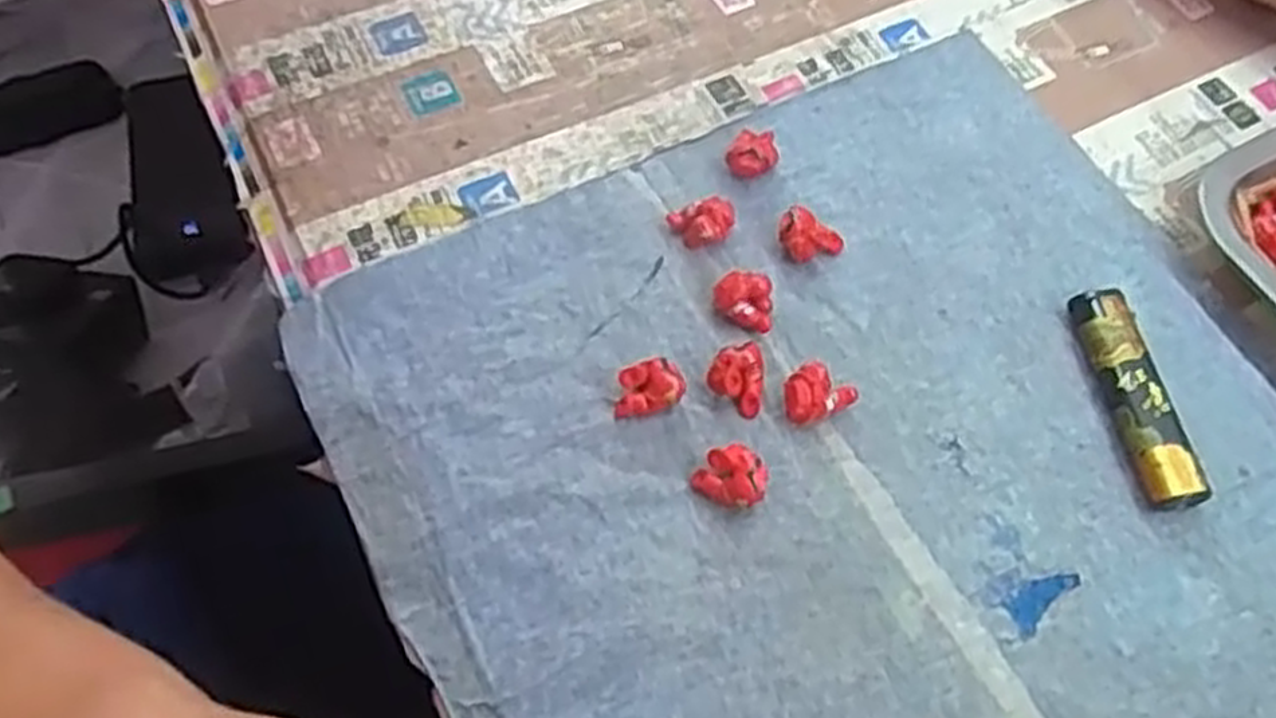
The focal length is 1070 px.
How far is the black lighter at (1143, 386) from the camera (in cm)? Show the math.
Endpoints: (1088, 290), (1186, 506)
Physical span ≈ 8.1 cm
Apparent span = √((1186 - 1088)² + (506 - 290)²) = 237 px
Depth = focal length · physical span / apparent span = 1070 · 8.1 / 237 = 36.6 cm
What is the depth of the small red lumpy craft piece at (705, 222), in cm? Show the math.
Endpoints: (672, 232), (734, 209)
Physical span ≈ 2.4 cm
Apparent span = √((734 - 672)² + (232 - 209)²) = 66 px
Depth = focal length · physical span / apparent span = 1070 · 2.4 / 66 = 38.9 cm
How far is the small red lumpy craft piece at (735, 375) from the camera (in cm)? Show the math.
Endpoints: (746, 341), (746, 418)
Physical span ≈ 2.6 cm
Apparent span = 418 - 341 = 77 px
Depth = focal length · physical span / apparent span = 1070 · 2.6 / 77 = 36.1 cm
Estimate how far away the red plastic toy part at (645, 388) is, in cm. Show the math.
Endpoints: (618, 385), (686, 385)
Physical span ≈ 2.3 cm
Apparent span = 686 - 618 = 68 px
Depth = focal length · physical span / apparent span = 1070 · 2.3 / 68 = 36.2 cm
